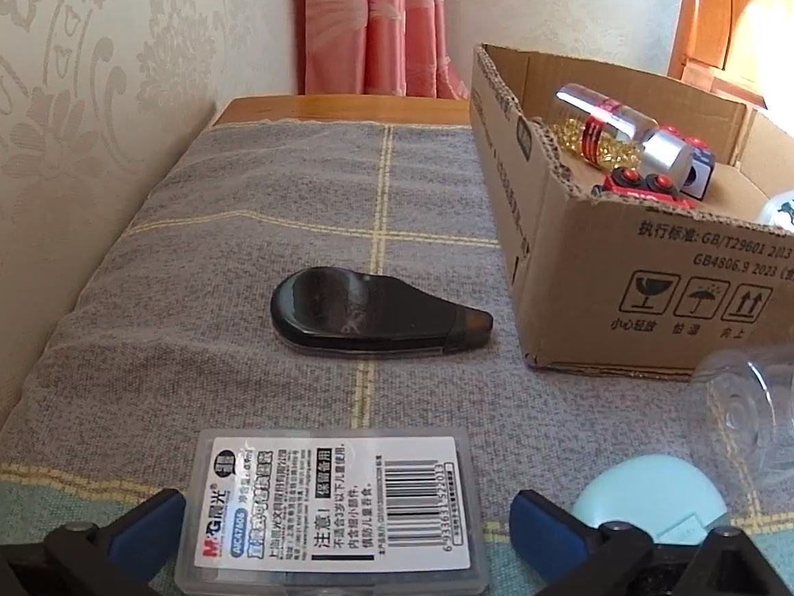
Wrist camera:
Prompt: The black teardrop case at (370, 318): how long?
A. 272 millimeters B. 89 millimeters C. 51 millimeters D. 156 millimeters
Response: B

Prompt: Could you estimate how far the cardboard box at (658, 270) is from the camera?
A. 287 millimeters B. 557 millimeters C. 148 millimeters D. 1079 millimeters
Response: C

Prompt: I need to know which is nearer the camera, the black teardrop case at (370, 318) or the pill bottle at (617, 130).
A. the pill bottle B. the black teardrop case
Response: B

Prompt: Please compute the straight-line distance between the black teardrop case at (370, 318) and the cloth-covered counter at (247, 270).
A. 43 millimeters B. 65 millimeters
Response: B

